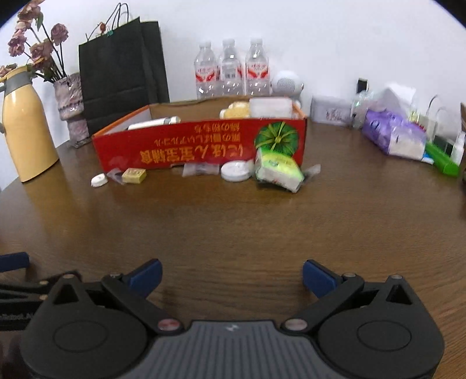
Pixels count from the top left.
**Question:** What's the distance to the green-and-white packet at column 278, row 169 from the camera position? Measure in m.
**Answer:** Maybe 0.226 m.

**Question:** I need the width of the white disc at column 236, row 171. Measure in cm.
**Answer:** About 3.7 cm across.

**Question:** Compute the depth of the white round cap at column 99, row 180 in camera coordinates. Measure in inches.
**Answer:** It's 11.4 in away.

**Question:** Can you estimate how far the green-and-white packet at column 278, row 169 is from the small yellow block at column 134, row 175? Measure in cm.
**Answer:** That's roughly 19.5 cm.

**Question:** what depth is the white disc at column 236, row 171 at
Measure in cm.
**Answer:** I'd say 27.0 cm.

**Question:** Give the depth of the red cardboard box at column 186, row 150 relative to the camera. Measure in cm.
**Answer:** Around 28.8 cm.

